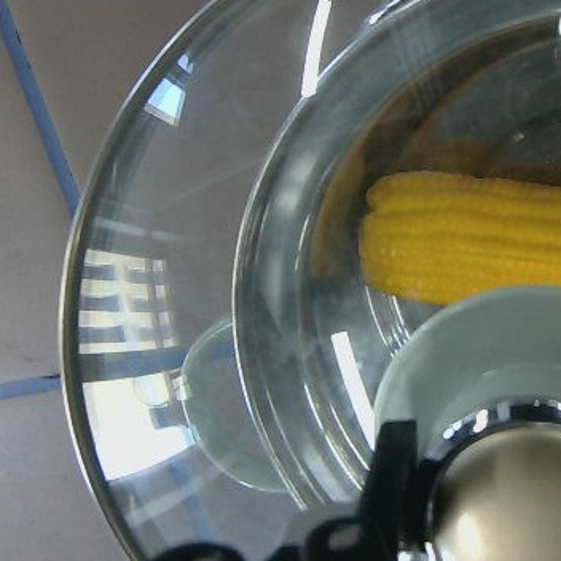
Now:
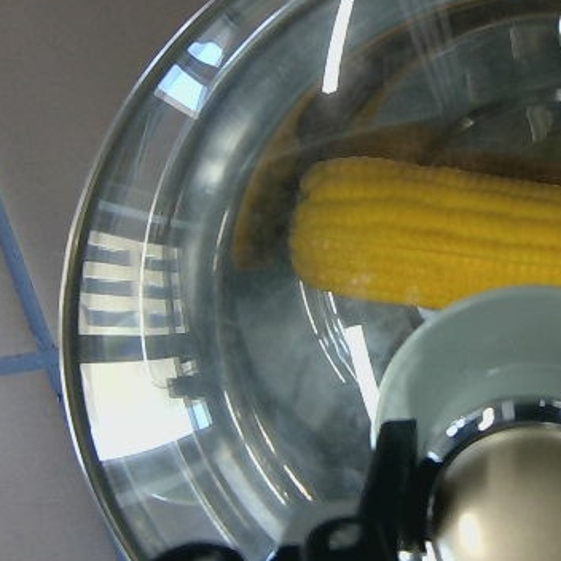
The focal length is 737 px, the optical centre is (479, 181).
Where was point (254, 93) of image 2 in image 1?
[323, 121]
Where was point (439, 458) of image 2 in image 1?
moved
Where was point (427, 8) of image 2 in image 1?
[480, 34]
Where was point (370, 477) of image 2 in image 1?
on the gripper
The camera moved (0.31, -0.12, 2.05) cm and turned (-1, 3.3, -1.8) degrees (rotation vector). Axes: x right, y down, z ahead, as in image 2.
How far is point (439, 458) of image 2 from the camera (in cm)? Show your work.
In image 1: it moved, so can't triangulate
Estimated depth ≈ 13.5 cm
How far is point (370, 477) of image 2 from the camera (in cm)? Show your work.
In image 1: it moves with the camera, so can't triangulate
Estimated depth ≈ 13.0 cm
